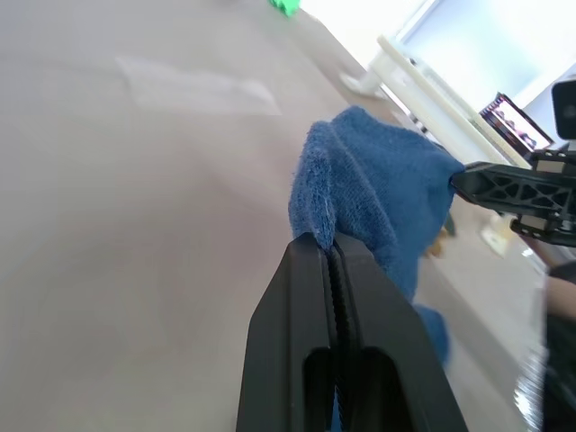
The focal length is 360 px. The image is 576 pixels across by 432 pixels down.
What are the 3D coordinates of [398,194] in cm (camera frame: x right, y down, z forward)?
(4.9, -1.0, 15.7)

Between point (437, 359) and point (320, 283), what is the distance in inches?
0.97

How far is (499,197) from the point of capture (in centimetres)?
21.5

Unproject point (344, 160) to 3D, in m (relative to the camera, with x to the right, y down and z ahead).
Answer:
(0.018, -0.019, 0.117)

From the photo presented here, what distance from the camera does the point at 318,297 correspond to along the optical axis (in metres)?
0.068

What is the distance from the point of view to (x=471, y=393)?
28.6cm

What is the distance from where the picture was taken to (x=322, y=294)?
0.068 metres

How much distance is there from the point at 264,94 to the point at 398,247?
13.30 inches

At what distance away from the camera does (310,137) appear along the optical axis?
12.4 cm

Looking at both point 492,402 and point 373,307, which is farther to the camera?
point 492,402

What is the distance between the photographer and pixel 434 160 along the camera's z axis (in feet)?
0.615

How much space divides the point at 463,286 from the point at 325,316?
0.398 m

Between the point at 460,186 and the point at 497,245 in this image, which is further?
the point at 497,245

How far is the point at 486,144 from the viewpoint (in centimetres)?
49.4

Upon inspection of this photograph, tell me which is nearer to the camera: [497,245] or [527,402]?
[527,402]

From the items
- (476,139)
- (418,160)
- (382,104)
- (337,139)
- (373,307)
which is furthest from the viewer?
(382,104)

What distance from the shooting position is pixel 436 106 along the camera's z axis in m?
0.525

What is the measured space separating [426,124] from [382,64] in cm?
12.2

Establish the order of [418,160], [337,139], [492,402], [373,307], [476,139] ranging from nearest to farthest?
1. [373,307]
2. [337,139]
3. [418,160]
4. [492,402]
5. [476,139]

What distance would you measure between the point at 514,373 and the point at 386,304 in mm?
379

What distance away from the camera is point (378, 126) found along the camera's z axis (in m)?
0.164

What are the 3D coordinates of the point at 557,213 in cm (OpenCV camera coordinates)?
(16.6, -0.2, 21.5)

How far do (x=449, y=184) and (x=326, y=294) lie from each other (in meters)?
0.164
